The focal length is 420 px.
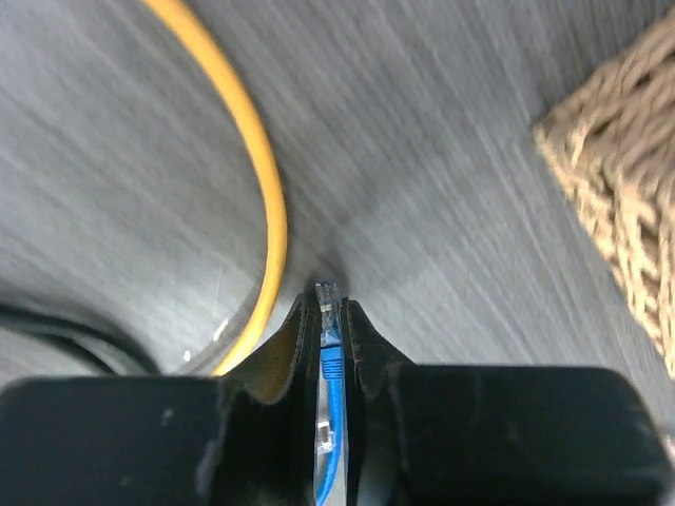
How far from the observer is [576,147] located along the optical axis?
11.4cm

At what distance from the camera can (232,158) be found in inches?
4.72

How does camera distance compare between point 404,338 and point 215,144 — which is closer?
point 215,144

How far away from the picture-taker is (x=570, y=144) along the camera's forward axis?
0.11m

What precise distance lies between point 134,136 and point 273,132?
0.04m

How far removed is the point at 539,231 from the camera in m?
0.16

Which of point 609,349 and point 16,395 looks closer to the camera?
point 16,395

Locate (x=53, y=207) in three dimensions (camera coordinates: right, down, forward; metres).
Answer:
(-0.081, -0.014, 0.117)

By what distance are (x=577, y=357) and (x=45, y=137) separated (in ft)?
0.78

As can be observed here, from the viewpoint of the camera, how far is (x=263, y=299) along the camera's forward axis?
0.14 meters

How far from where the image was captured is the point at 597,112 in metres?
0.11

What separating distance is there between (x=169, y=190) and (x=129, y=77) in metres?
0.03

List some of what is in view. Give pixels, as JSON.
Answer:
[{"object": "yellow cable", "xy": [269, 200]}, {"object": "blue cable", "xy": [330, 369]}]

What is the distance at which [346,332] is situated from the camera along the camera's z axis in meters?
0.11

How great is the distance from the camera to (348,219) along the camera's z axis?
0.14m

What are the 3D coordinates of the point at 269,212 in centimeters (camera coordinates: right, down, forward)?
(-2.1, -1.3, 12.8)

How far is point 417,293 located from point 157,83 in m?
0.11

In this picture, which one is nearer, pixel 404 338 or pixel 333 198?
pixel 333 198
